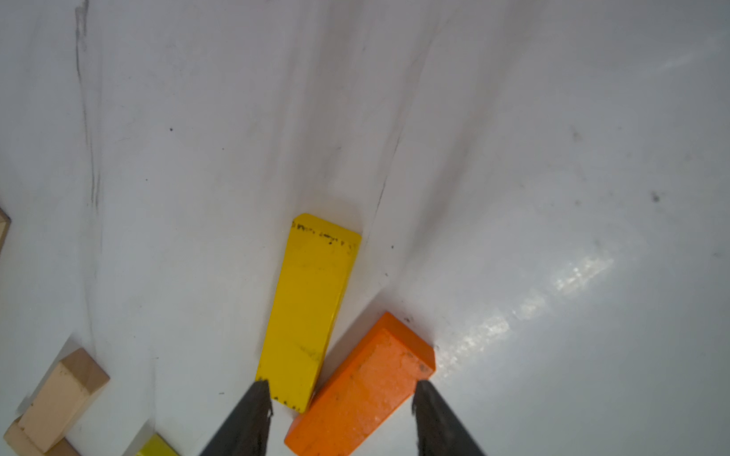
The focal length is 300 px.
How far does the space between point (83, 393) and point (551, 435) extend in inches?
10.48

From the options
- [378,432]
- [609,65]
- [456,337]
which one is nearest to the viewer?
[609,65]

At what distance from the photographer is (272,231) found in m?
0.142

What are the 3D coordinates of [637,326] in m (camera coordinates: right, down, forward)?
(0.105, 0.036, 0.125)

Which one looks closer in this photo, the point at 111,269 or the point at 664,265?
the point at 664,265

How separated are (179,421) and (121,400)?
4.7 cm

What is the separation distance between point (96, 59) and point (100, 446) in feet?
0.818

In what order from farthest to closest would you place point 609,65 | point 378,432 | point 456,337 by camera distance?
point 378,432 > point 456,337 > point 609,65

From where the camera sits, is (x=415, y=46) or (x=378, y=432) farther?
(x=378, y=432)

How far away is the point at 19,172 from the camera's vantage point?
0.161 m

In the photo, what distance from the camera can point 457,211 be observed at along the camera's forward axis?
4.96 inches

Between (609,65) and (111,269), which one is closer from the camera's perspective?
(609,65)

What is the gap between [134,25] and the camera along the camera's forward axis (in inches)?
5.15

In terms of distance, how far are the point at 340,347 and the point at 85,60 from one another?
0.188 meters

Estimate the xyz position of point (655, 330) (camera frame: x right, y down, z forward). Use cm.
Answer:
(11.1, 3.7, 12.5)

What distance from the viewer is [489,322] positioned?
0.134 metres

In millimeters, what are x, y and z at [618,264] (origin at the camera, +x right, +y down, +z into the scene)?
(95, 13, 121)

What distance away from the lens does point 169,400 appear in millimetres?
181

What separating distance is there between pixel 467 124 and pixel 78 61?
191mm

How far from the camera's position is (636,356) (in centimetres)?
12.8

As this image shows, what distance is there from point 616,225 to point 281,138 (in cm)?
13.6

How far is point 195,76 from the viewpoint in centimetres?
13.2

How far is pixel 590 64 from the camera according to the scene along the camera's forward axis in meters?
0.109
